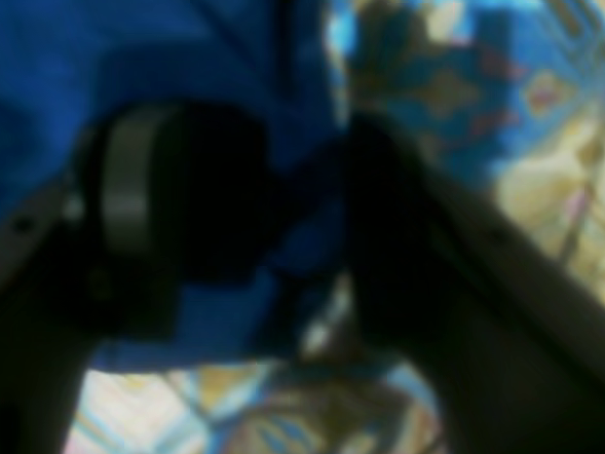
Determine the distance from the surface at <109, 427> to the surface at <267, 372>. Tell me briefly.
Around 5.5cm.
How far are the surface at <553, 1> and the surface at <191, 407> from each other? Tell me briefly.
About 15.9cm, straight-line.
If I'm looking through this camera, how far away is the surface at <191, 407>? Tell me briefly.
I'd say 18.4cm.
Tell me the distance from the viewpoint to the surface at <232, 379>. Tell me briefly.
Somewhere near 18.2cm.
